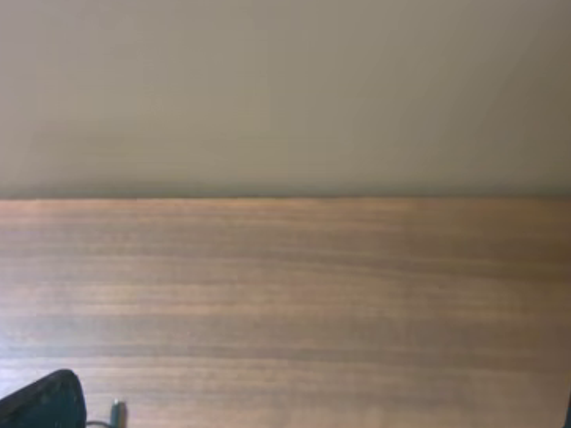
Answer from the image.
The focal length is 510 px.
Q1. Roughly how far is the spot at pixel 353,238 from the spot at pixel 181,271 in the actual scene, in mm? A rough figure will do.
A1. 219mm

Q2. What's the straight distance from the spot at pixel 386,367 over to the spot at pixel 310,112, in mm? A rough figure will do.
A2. 305mm

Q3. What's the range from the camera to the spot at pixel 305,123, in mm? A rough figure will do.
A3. 626mm

